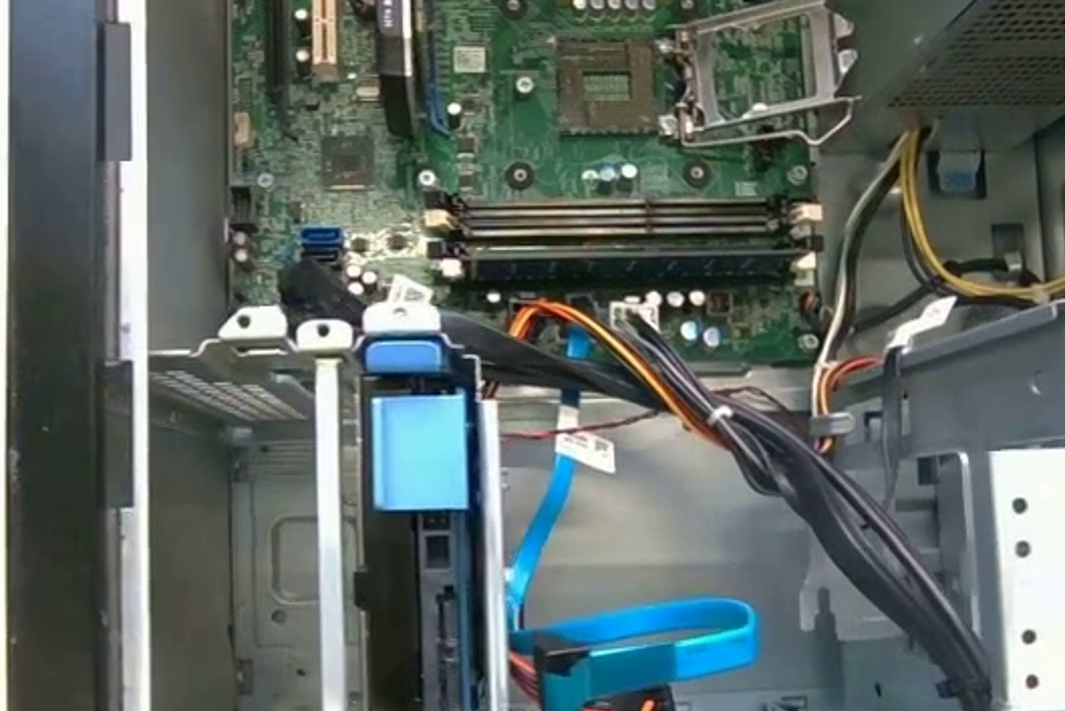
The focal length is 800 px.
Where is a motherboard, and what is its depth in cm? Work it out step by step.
Location: (455, 129)
Edge pixels: (232, 165), (812, 165)
Apparent size = 812 - 232 = 580 px
Real size: about 24.3 cm
Depth = focal length * real size / apparent size = 800 * 24.3 / 580 = 33.5 cm
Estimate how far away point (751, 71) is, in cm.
33.4
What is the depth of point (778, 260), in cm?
31.1
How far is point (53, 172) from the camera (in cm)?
16.7
